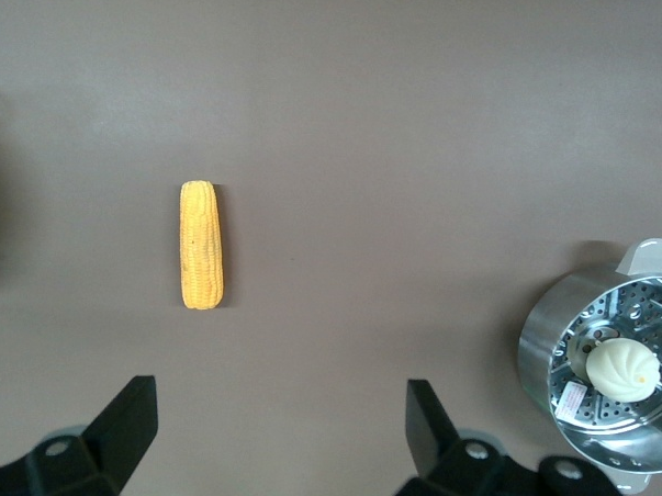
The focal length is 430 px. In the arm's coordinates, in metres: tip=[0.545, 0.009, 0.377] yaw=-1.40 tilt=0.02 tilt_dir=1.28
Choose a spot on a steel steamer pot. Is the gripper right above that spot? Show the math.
Steel steamer pot: at (540, 353)
Spot straight below the gripper: (307, 249)
Error right in the image ≈ 0.276 m
Error up in the image ≈ -0.121 m
Image right, in the arm's axes = (cos(yaw), sin(yaw)) = (cos(-1.40), sin(-1.40)) = (0.170, -0.985)
Image up, in the arm's axes = (-sin(yaw), cos(yaw)) = (0.985, 0.170)
Move = error right × image right + error up × image up = 0.276 × (0.170, -0.985) + (-0.121) × (0.985, 0.170) = (-0.072, -0.292) m
New position = tip + move = (0.545, 0.009) + (-0.072, -0.292) = (0.473, -0.283) m
Length of the move = √((-0.072)² + (-0.292)²) = 0.301 m
Lined up (within 0.02 m)? 0.301 ≥ 0.02, so no
